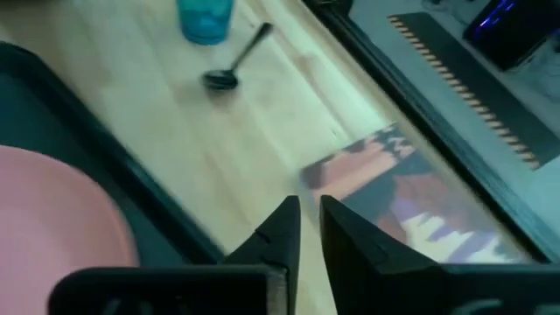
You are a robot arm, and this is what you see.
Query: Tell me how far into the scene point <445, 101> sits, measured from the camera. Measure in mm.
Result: 1833
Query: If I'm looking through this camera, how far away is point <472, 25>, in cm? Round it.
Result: 235
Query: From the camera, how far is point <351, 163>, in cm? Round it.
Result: 30
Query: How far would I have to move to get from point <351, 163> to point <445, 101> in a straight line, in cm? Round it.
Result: 186
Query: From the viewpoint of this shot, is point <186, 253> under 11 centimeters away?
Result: nope
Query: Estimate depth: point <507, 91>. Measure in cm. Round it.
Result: 207
